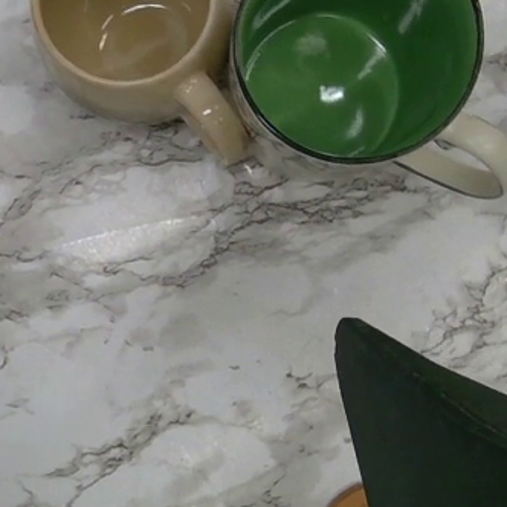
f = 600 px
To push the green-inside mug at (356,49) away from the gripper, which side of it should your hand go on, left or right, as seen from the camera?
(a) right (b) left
b
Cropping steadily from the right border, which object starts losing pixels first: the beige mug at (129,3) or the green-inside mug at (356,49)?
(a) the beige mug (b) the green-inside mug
b
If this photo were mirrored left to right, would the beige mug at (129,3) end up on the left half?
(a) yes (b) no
b
